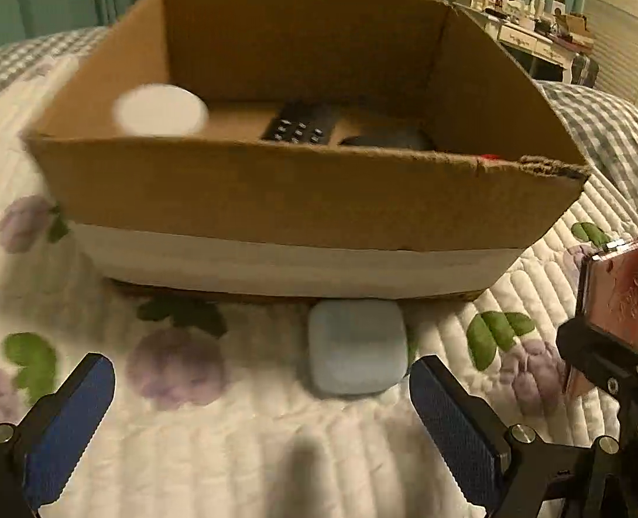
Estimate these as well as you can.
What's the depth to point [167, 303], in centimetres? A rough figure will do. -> approx. 17 centimetres
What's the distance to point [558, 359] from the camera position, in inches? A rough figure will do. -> approx. 6 inches
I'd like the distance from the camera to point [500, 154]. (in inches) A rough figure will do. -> approx. 7 inches
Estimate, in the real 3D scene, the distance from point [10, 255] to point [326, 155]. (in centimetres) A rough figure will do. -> approx. 19 centimetres
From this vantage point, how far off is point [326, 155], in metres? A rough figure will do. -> approx. 0.09 metres
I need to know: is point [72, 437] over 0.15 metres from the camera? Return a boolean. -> false
